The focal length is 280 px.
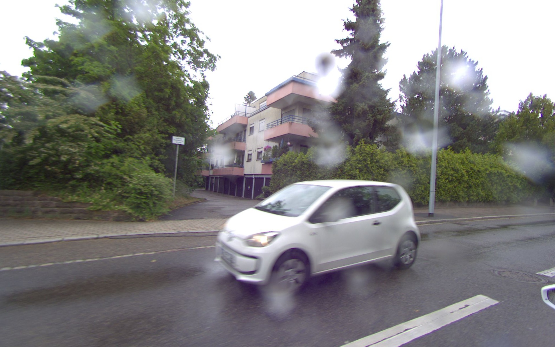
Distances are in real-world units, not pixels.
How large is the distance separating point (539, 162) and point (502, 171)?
134 inches

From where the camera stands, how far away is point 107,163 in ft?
30.6

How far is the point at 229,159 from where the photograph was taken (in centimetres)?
3536

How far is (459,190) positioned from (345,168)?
30.6 feet

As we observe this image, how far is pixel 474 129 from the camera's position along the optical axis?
21.5 m

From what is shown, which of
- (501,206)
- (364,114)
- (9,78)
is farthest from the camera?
(501,206)

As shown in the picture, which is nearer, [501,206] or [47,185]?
[47,185]

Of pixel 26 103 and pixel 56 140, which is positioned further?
pixel 26 103

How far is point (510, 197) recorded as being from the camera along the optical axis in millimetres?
19821

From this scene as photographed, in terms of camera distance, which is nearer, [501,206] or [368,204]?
[368,204]

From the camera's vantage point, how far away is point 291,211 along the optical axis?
14.6 ft

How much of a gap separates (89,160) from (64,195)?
1.18m

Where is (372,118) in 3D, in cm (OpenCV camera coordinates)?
(477, -283, 1464)

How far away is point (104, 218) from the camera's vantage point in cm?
809

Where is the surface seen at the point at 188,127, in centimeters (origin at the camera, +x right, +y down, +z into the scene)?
(-451, -230, 1404)

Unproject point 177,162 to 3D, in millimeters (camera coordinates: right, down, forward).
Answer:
(-5200, -637, 14494)

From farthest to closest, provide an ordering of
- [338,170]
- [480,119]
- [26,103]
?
[480,119], [338,170], [26,103]

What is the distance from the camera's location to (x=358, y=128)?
14060 millimetres

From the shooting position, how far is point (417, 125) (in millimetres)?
22299

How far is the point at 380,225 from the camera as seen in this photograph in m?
4.53

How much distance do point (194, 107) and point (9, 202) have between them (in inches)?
313

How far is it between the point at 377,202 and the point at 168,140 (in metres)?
10.1

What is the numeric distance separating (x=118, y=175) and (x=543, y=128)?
2685cm
